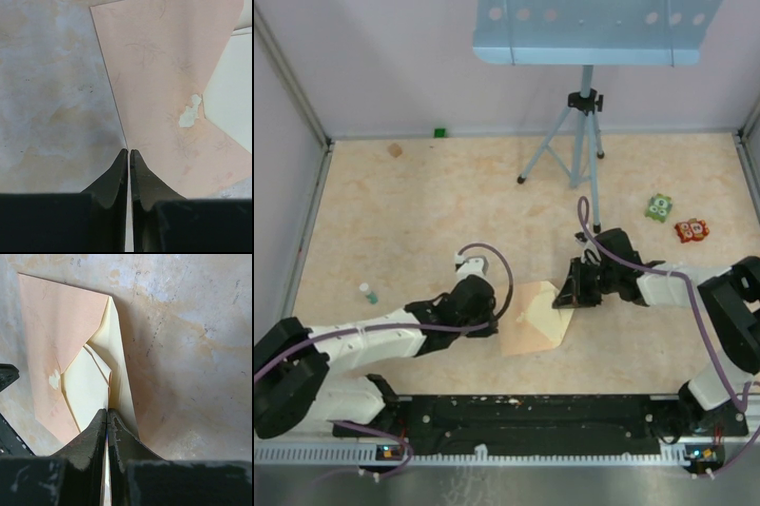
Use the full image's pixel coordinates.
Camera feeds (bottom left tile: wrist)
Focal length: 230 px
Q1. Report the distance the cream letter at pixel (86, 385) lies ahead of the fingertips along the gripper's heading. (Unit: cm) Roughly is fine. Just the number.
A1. 3

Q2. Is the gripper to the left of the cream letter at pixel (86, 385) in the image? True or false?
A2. false

